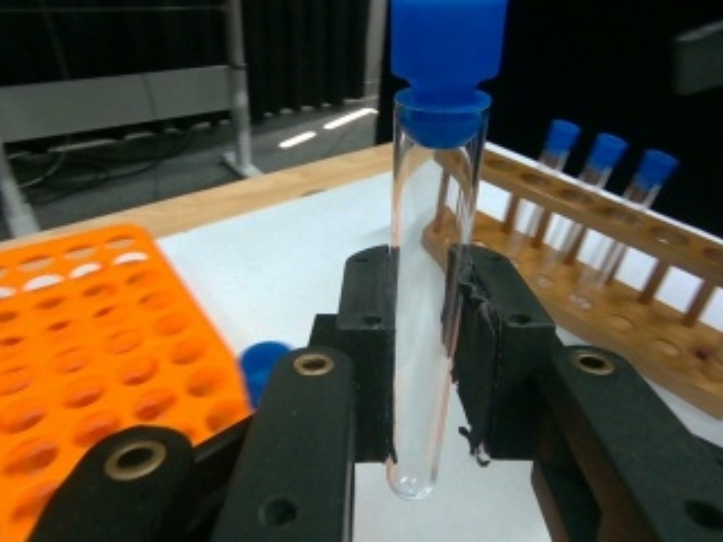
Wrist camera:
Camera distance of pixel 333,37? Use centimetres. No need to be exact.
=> It's about 239 centimetres away.
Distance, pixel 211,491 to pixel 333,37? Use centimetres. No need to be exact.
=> About 260 centimetres.
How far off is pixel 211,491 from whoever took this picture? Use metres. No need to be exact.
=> Its depth is about 0.07 metres.
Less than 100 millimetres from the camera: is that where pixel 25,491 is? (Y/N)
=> N
